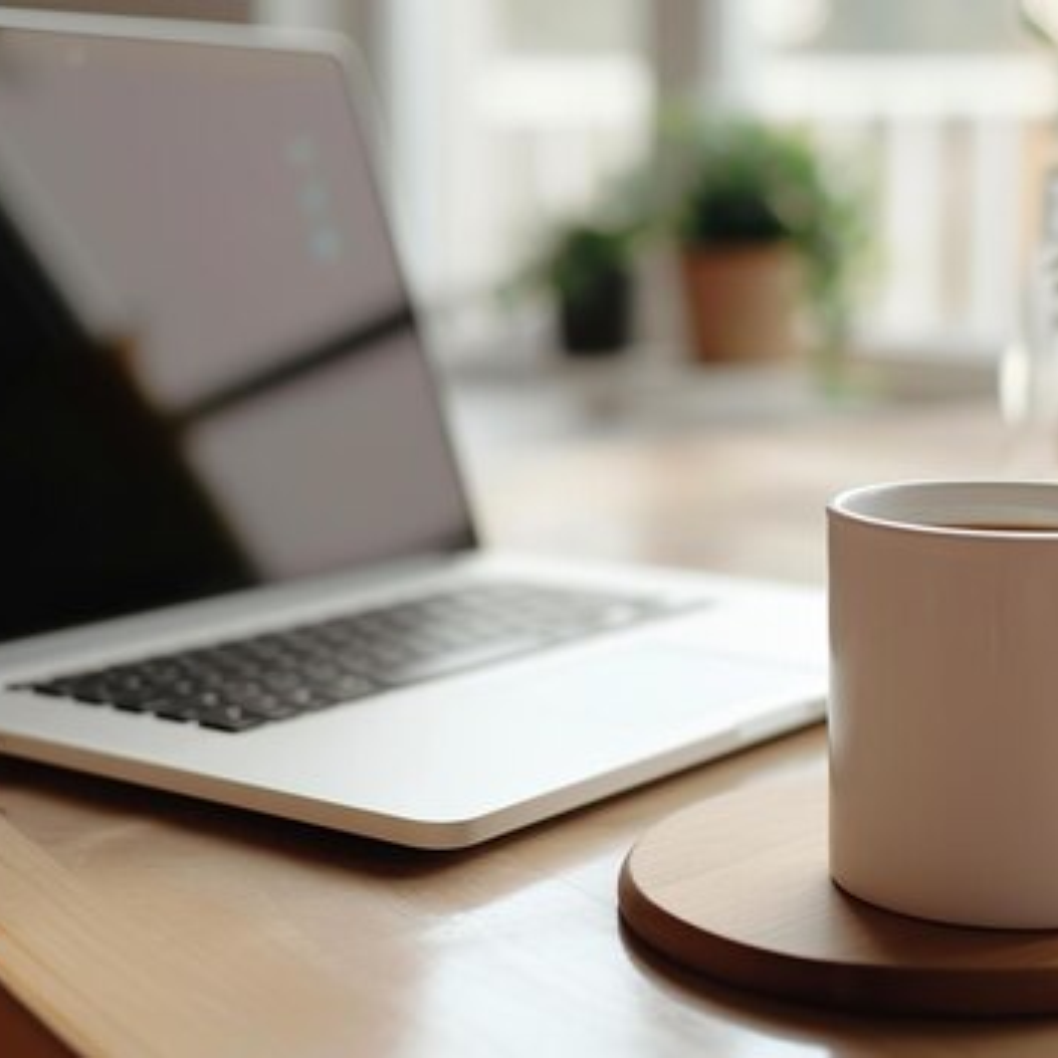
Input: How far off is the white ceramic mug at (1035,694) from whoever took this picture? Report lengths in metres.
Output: Close to 0.683 metres.
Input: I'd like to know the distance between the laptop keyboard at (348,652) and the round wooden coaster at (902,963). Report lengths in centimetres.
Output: Best guess: 28.7 centimetres.
